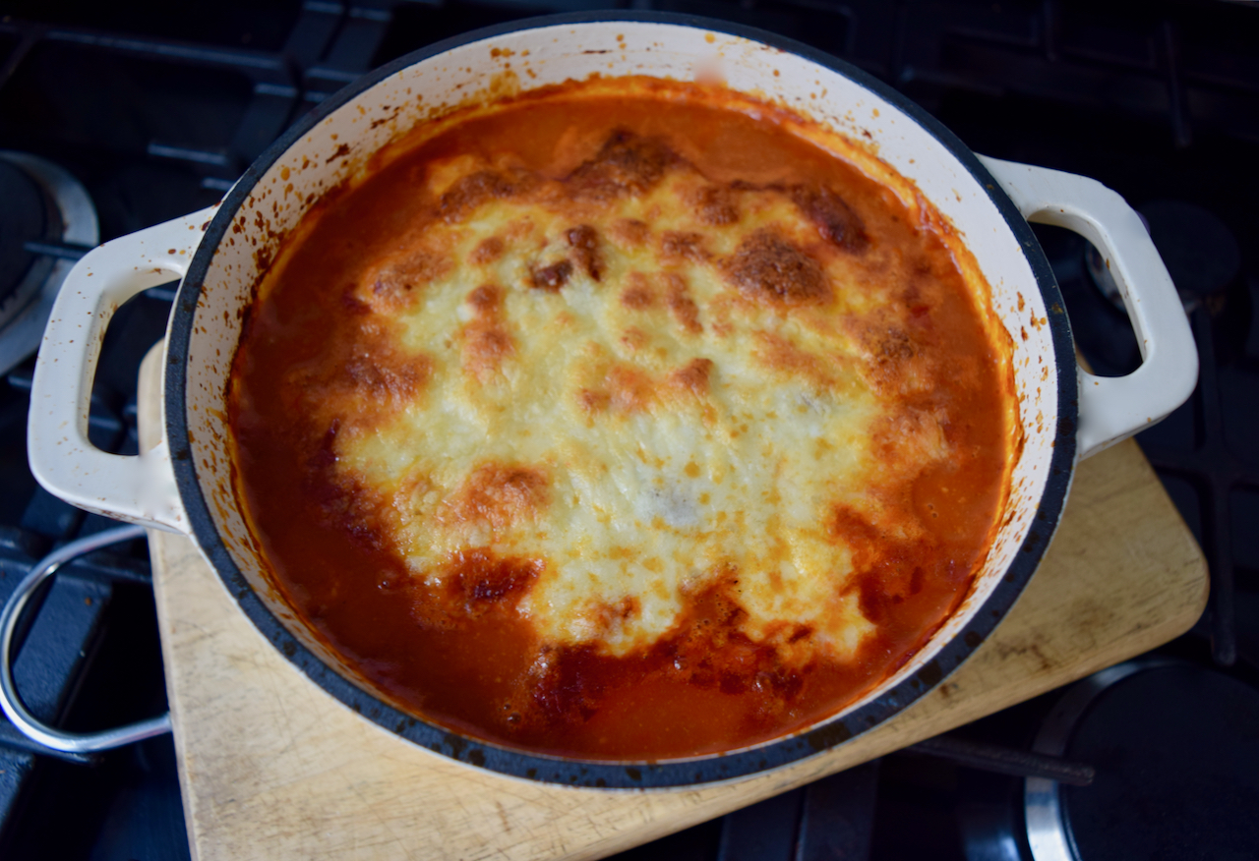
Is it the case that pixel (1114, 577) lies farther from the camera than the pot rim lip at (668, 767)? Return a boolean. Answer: true
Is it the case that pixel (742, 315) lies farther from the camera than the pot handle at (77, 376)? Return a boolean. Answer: true
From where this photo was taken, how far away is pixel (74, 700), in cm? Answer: 43.7 cm from the camera.
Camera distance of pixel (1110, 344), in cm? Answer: Roughly 52.5 cm.
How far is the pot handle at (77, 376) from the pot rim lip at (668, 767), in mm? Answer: It's about 234 mm.
